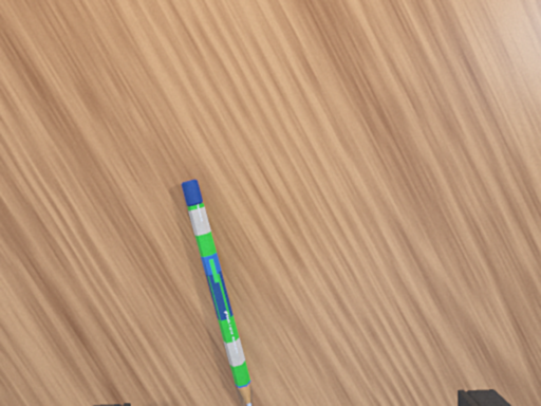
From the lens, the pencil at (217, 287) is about 0.23 m away.
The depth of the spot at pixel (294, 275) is 0.24 m.
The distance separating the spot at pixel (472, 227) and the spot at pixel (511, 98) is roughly 0.08 m.
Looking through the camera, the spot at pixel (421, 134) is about 0.24 m away.
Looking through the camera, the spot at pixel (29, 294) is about 0.24 m away.
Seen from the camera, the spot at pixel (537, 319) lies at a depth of 0.25 m.
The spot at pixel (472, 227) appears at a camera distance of 0.25 m.
